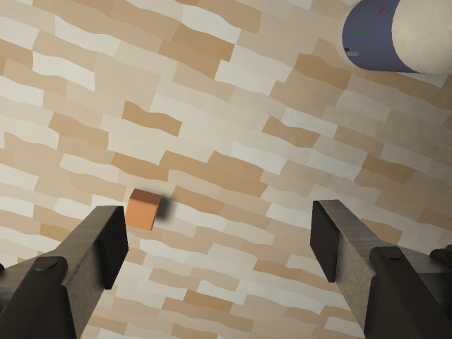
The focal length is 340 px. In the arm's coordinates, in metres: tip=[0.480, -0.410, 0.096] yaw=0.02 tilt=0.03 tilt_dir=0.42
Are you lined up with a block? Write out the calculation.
Block: at (142, 209)
Spot straight below the gripper: (211, 125)
Offset right in the image ≈ -0.059 m
Offset up in the image ≈ -0.062 m
Image right, in the arm's axes = (cos(yaw), sin(yaw)) = (cos(0.02), sin(0.02)) = (1.000, 0.020)
Image up, in the arm's axes = (-sin(yaw), cos(yaw)) = (-0.020, 1.000)
Move = offset right · image right + offset up · image up = -0.059 · (1.000, 0.020) + (-0.062) · (-0.020, 1.000) = (-0.058, -0.063) m
New position = tip + move = (0.480, -0.410) + (-0.058, -0.063) = (0.422, -0.473) m
Distance to move = √((-0.058)² + (-0.063)²) = 0.086 m
Lined up (within 0.02 m)? 0.086 ≥ 0.02, so no
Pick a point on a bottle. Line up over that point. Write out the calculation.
Bottle: at (397, 36)
Spot straight below the gripper: (211, 125)
Offset right in the image ≈ 0.098 m
Offset up in the image ≈ 0.062 m
Image right, in the arm's axes = (cos(yaw), sin(yaw)) = (cos(0.02), sin(0.02)) = (1.000, 0.020)
Image up, in the arm's axes = (-sin(yaw), cos(yaw)) = (-0.020, 1.000)
Move = offset right · image right + offset up · image up = 0.098 · (1.000, 0.020) + 0.062 · (-0.020, 1.000) = (0.097, 0.064) m
New position = tip + move = (0.480, -0.410) + (0.097, 0.064) = (0.577, -0.346) m
Distance to move = √(0.097² + 0.064²) = 0.116 m
Already lined up (within 0.02 m)? 0.116 ≥ 0.02, so no
